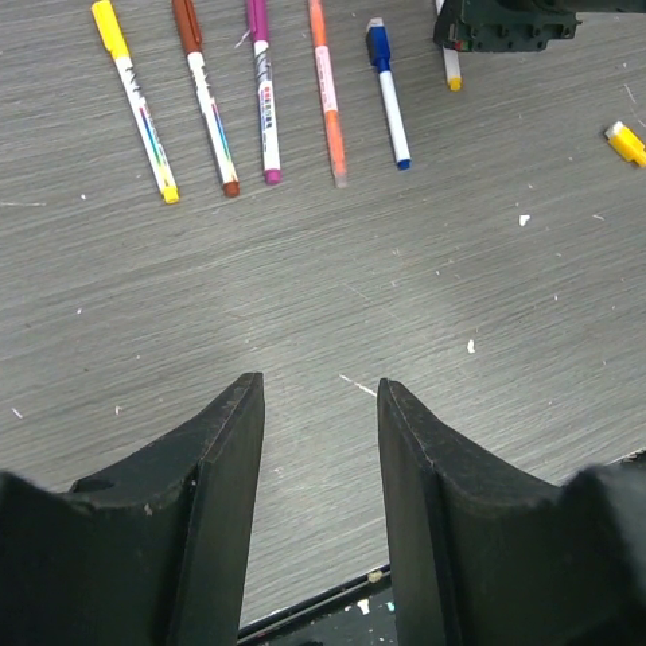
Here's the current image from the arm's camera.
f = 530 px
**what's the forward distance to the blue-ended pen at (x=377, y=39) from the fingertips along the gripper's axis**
Approx. 31.2cm

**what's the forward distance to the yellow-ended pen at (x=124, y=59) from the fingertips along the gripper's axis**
Approx. 26.6cm

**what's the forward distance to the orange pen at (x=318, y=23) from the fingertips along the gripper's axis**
Approx. 32.1cm

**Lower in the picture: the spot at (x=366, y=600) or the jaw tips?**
The spot at (x=366, y=600)

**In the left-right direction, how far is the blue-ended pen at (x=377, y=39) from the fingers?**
Right by 3.8cm

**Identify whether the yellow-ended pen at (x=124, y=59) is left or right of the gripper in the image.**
Left

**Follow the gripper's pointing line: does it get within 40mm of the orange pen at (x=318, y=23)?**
Yes

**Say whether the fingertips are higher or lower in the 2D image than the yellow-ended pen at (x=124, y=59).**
Lower

